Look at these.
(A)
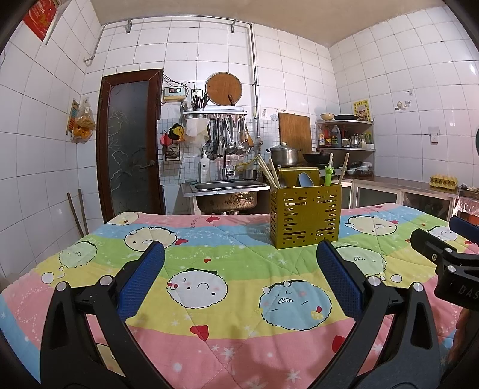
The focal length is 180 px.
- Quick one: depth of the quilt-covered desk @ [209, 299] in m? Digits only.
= 0.22
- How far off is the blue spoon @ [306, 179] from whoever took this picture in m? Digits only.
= 0.43
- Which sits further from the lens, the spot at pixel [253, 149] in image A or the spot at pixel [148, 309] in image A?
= spot at pixel [253, 149] in image A
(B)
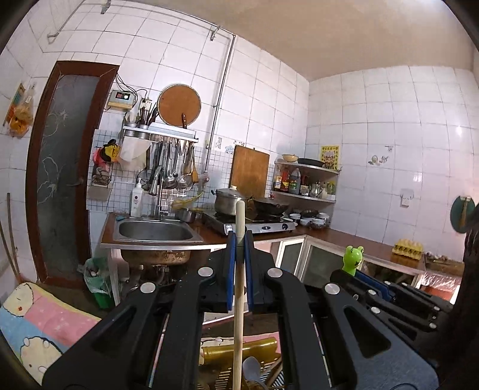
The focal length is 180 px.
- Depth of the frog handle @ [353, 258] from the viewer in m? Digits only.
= 0.13
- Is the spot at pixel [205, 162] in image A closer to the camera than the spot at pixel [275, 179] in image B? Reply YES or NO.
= YES
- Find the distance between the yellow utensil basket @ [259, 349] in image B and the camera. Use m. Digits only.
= 0.18
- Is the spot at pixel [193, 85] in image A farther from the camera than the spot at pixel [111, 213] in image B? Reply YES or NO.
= YES
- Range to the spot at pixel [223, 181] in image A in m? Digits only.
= 1.61
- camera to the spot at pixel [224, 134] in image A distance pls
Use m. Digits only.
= 1.62
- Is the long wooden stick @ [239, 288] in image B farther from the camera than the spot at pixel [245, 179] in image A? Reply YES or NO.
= NO
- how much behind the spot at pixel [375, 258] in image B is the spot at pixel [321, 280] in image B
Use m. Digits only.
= 0.36
